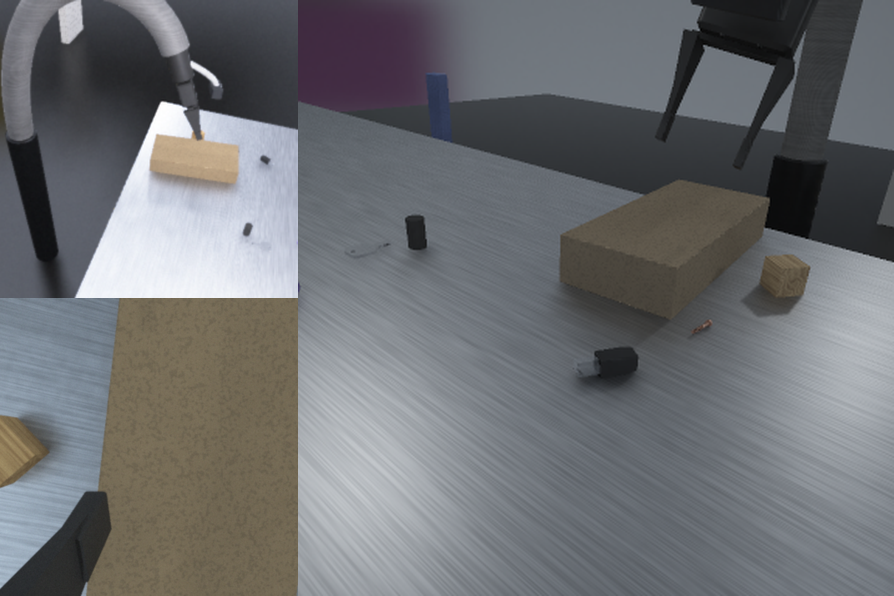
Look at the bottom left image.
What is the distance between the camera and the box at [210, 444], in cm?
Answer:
about 17.2 cm
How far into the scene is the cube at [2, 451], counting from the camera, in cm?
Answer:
about 19.0 cm
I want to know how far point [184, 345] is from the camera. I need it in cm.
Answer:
about 17.0 cm
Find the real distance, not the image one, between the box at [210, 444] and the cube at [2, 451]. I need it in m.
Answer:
about 0.110 m
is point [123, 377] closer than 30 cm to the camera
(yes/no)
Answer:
yes
